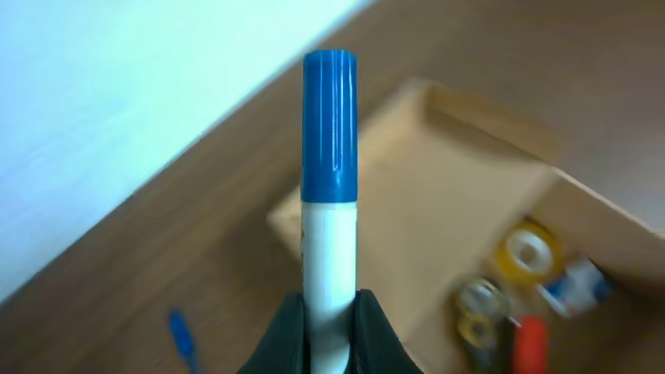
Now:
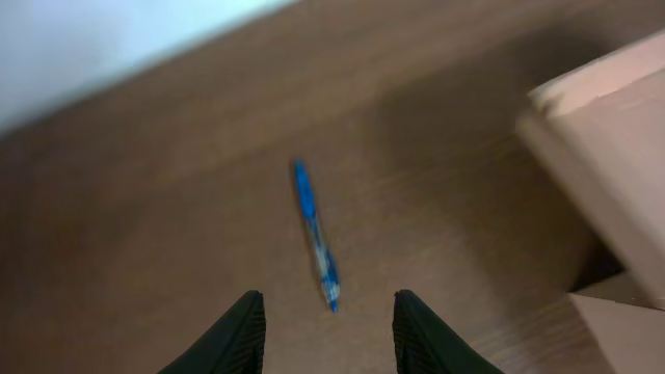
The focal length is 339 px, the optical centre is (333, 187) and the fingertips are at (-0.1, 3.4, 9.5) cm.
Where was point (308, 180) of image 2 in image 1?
[182, 324]
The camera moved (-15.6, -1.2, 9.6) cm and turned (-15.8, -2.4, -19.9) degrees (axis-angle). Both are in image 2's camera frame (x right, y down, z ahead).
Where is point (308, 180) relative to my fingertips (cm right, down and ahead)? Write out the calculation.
Same point in image 1: (182, 324)
Lens distortion: small
Corrected for the turn = (182, 324) rotated by (15.8, 2.4, 19.9) degrees = (186, 172)
Disparity in x = 186 - 308 = -122 px
Pixels from centre = 186 - 333 = -147 px
Depth = (focal length · move right - pixels from centre · move ahead) / disparity = (339 · (-15.6) - (-147) · 9.6) / (-122) = (-5288.4 - (-1411.2)) / (-122) = -3877.2 / (-122) = 31.8 cm
Right of the camera = (x - centre x) · depth / focal length = (308 - 333) · 31.8 / 339 = -2.3 cm
Down from the camera = (y - centre y) · depth / focal length = (180 - 187) · 31.8 / 339 = -0.7 cm
Offset = (right, down, depth) - fingertips = (-2.3, -0.7, 31.8) - (-0.1, 3.4, 9.5) = (-2.2, -4.1, 22.3) cm
Would the fingertips close on that exact spot? no
